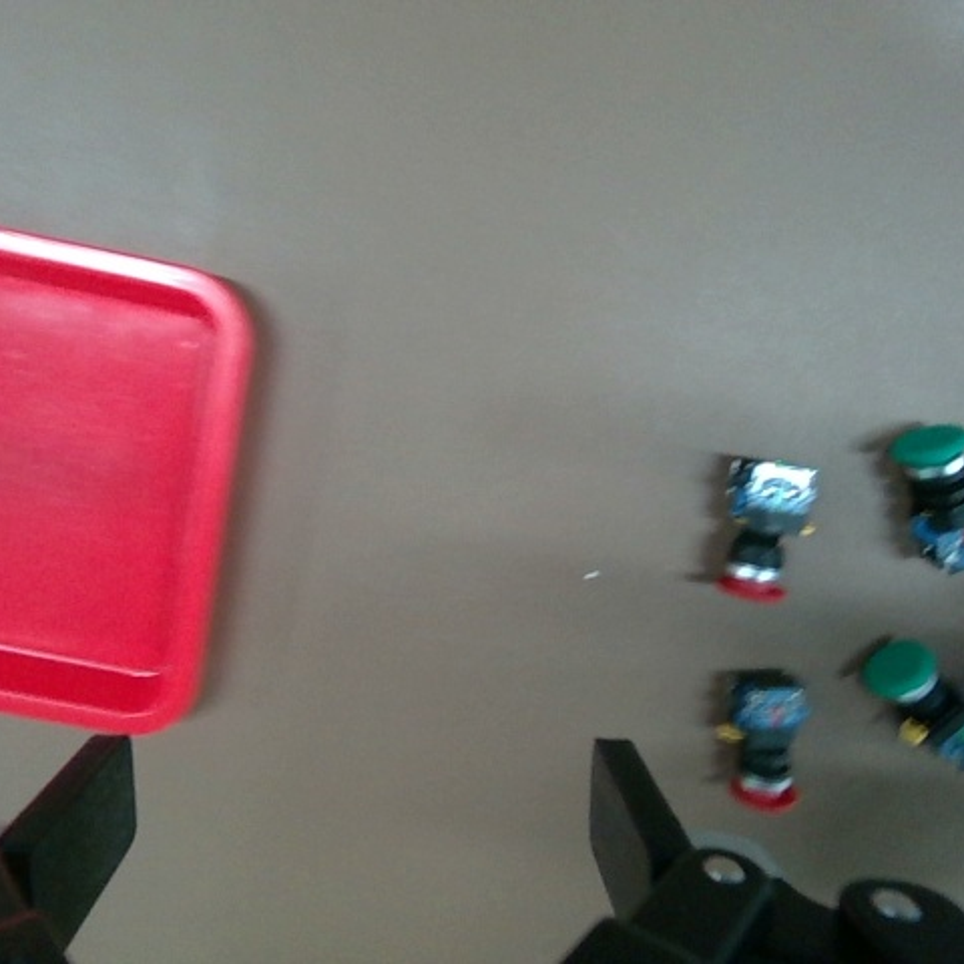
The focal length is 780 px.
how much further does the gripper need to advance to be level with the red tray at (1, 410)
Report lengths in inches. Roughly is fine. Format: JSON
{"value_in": 11}
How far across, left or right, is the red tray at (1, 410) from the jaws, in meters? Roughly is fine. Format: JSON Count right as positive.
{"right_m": -0.22}
